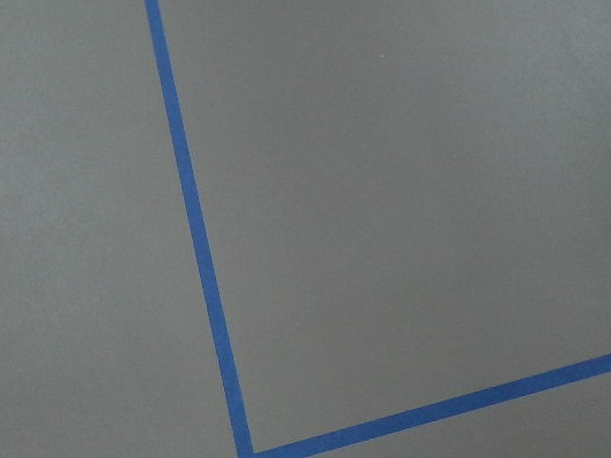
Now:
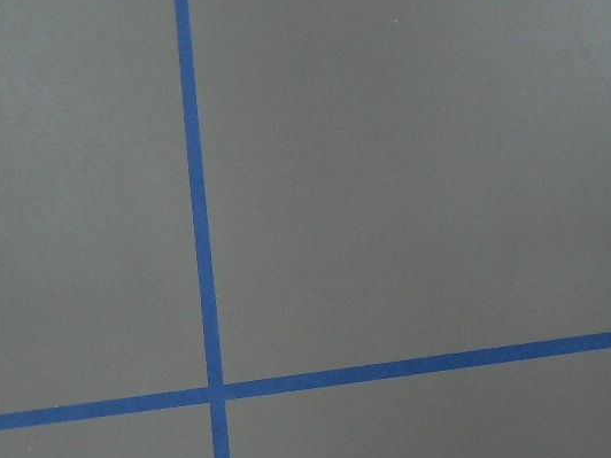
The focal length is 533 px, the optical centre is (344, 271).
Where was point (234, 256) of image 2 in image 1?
[249, 315]
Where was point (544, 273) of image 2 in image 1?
[574, 290]
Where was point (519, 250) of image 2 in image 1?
[544, 270]
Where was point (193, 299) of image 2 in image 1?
[211, 366]
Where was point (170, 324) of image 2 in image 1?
[190, 396]
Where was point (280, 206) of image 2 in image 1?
[290, 256]
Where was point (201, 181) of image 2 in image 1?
[205, 243]
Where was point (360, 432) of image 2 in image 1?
out of view
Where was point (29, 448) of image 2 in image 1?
out of view
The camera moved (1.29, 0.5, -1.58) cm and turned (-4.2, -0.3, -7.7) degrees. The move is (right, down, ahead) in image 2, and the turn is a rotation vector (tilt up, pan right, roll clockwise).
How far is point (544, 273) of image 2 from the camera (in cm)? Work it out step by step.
Match in image 1: (574, 290)
Lens distortion: small
Corrected for the turn = (574, 290) rotated by (4.2, 0.3, 7.7) degrees = (575, 282)
Disparity in x = 575 - 544 = 31 px
Pixels from centre = 575 - 344 = 231 px
Depth = (focal length × move right - pixels from centre × move ahead) / disparity = (533 × 1.29 - 231 × (-1.58)) / 31 = (687.57 - (-364.98)) / 31 = 1052.55 / 31 = 34.0 cm
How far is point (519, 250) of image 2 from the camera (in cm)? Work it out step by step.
Match in image 1: (544, 270)
Lens distortion: small
Corrected for the turn = (544, 270) rotated by (4.2, 0.3, 7.7) degrees = (548, 258)
Disparity in x = 548 - 519 = 29 px
Pixels from centre = 548 - 344 = 204 px
Depth = (focal length × move right - pixels from centre × move ahead) / disparity = (533 × 1.29 - 204 × (-1.58)) / 29 = (687.57 - (-322.32)) / 29 = 1009.89 / 29 = 34.8 cm
